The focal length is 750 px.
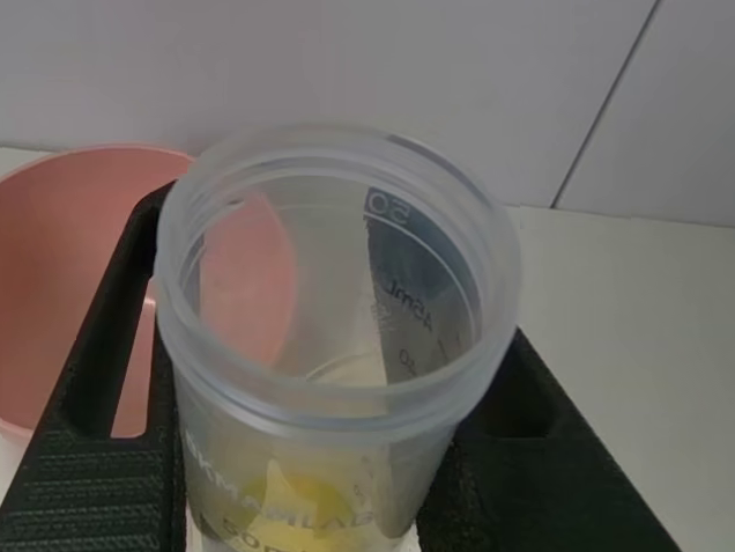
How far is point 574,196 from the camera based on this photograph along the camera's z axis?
18.04 inches

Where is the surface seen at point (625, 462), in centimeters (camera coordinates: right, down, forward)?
(11.6, 8.6, 38.2)

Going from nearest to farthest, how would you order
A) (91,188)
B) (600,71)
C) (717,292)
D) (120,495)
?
(120,495) → (91,188) → (600,71) → (717,292)

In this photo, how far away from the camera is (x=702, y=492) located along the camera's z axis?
14.91 inches

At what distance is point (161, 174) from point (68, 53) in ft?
0.316

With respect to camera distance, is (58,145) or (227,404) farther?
(58,145)

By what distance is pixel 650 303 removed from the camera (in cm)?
43.9

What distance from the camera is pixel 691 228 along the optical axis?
0.474 m

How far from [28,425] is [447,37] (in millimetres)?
263

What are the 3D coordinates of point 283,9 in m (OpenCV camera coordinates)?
(-0.040, -0.128, 0.352)

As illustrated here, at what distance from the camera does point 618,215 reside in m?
0.471

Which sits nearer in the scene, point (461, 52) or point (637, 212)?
point (461, 52)

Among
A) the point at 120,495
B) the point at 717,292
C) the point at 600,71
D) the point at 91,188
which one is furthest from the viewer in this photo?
the point at 717,292

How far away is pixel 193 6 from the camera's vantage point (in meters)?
0.347

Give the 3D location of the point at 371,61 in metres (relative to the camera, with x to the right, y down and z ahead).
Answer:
(0.001, -0.108, 0.377)

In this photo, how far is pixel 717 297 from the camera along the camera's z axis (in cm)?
44.8

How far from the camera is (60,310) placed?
34.6 centimetres

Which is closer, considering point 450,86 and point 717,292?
point 450,86

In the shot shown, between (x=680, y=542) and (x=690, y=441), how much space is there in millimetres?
51

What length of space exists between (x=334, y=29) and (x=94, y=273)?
17.0 centimetres

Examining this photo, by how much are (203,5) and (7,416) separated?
0.690 ft

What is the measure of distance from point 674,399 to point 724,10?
18.4 centimetres

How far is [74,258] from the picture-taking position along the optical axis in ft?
1.147
